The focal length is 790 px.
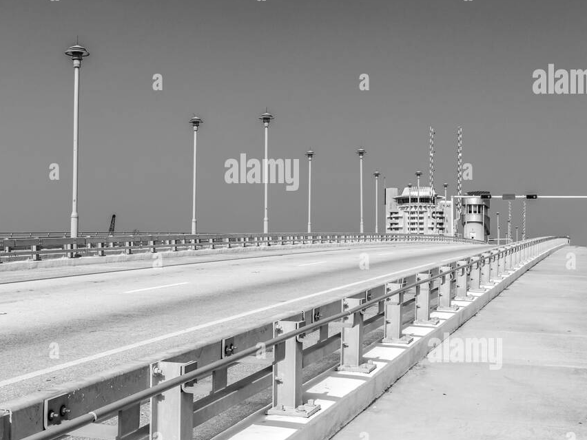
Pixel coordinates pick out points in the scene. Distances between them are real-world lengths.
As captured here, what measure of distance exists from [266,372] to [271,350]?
0.96m

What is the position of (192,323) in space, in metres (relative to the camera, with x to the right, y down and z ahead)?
(-1.72, 1.77, 13.43)

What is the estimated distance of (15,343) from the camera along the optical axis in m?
11.0

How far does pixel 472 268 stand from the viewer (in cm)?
1689

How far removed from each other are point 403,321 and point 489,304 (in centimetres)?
508

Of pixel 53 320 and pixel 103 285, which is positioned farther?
pixel 103 285

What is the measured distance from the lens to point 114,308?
15376mm

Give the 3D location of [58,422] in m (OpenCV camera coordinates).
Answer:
(-1.10, 0.95, 3.69)

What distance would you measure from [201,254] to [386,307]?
29826 millimetres

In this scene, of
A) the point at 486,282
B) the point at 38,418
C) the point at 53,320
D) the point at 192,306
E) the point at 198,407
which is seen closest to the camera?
the point at 38,418

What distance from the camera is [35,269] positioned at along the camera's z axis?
86.6 ft

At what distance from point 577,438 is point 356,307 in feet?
7.83

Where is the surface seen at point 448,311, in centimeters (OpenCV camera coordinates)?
(258, 153, 1337)

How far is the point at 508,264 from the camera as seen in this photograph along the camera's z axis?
24.8m

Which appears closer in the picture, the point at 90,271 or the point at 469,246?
the point at 90,271

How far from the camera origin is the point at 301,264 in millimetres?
30984

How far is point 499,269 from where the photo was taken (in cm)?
2203

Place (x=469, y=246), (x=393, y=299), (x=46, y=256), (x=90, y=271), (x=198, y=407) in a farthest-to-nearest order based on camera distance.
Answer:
(x=469, y=246), (x=46, y=256), (x=90, y=271), (x=393, y=299), (x=198, y=407)

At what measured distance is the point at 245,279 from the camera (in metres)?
22.9

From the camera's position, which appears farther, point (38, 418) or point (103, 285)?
point (103, 285)

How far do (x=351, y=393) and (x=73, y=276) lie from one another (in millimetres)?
17345

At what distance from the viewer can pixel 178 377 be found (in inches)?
174

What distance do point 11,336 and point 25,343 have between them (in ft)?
2.21
